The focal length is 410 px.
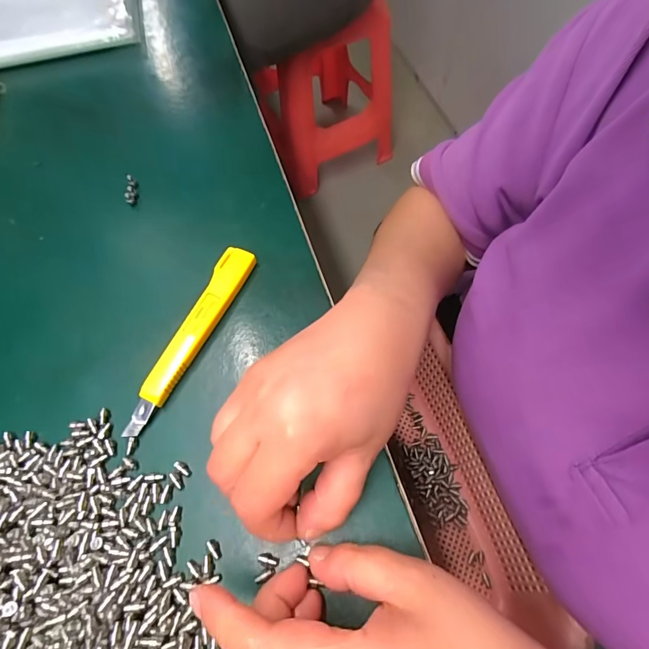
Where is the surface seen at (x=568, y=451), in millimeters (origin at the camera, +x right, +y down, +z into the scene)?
(124, 64, 207)

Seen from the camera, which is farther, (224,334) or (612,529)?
(224,334)

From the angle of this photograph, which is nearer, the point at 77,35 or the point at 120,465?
the point at 120,465

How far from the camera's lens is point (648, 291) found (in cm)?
18.0

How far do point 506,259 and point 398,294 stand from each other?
7.1 cm

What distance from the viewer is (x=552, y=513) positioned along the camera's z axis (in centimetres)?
21.9

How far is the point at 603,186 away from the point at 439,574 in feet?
0.631

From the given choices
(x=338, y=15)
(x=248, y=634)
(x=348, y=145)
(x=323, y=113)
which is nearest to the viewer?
(x=248, y=634)

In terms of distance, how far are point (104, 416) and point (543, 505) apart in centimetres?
25.5

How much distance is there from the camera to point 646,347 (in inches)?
7.14

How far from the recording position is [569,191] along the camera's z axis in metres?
0.205

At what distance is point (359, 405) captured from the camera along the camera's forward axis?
0.601 feet

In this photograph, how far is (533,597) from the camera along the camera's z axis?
29.6 cm

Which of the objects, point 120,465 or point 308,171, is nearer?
point 120,465

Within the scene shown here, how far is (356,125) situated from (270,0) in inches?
16.08

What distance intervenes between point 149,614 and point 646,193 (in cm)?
30.2

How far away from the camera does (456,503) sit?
0.355 m

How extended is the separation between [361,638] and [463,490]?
237 mm

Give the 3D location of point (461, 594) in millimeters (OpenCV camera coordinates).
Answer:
(57, 112, 170)

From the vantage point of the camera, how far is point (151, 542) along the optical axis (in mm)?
214

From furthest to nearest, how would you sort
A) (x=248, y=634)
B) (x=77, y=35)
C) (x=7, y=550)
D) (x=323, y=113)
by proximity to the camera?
(x=323, y=113) > (x=77, y=35) > (x=7, y=550) > (x=248, y=634)

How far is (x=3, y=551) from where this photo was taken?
0.213m

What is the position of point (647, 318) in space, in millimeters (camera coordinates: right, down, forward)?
(143, -3, 181)
